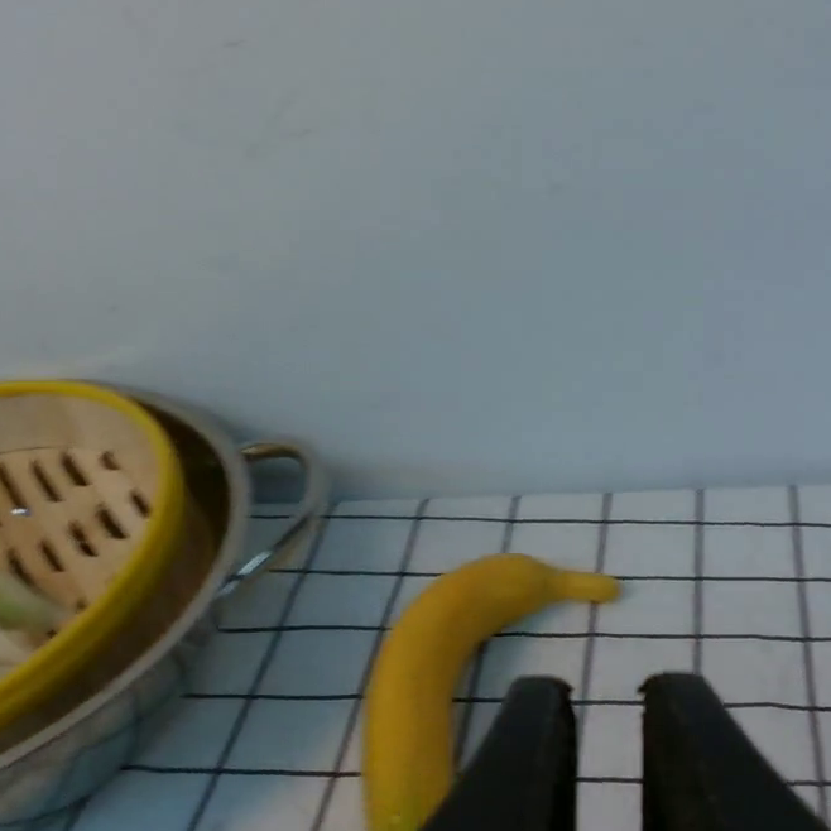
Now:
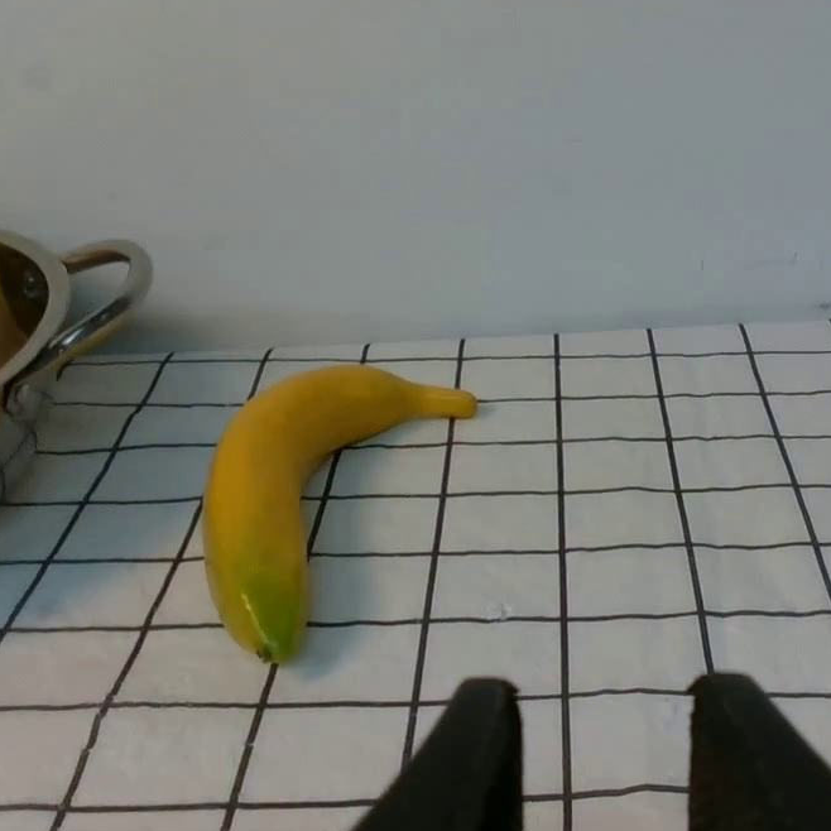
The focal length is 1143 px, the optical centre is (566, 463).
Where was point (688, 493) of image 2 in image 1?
[823, 713]
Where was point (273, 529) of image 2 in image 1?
[428, 771]
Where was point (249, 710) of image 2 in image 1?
out of view
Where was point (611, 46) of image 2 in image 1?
[760, 241]
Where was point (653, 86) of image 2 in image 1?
[801, 276]
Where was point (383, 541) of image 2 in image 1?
hidden
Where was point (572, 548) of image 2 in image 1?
hidden
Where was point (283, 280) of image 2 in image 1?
[434, 440]
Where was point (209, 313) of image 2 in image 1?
[364, 466]
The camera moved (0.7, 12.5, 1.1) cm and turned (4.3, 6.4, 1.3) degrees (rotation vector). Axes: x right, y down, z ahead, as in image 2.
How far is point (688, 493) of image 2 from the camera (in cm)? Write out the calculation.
In image 1: (823, 713)
Lens distortion: small
Corrected for the turn = (823, 713) rotated by (-4.3, -6.4, -1.3) degrees = (702, 794)
Shift in y = 794 − 493 = 301 px
Pixels from centre = 794 − 463 = 331 px
Depth = (focal length × move down − pixels from centre × move ahead) / shift = (1143 × 12.5 − 331 × 1.1) / 301 = (14287.5 − 364.1) / 301 = 13923.4 / 301 = 46.3 cm
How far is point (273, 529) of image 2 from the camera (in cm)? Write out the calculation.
In image 1: (428, 771)
Lens distortion: small
Corrected for the turn = (428, 771) rotated by (-4.3, -6.4, -1.3) degrees = (300, 877)
Shift in y = 877 − 529 = 348 px
Pixels from centre = 877 − 463 = 414 px
Depth = (focal length × move down − pixels from centre × move ahead) / shift = (1143 × 12.5 − 414 × 1.1) / 348 = (14287.5 − 455.4) / 348 = 13832.1 / 348 = 39.7 cm
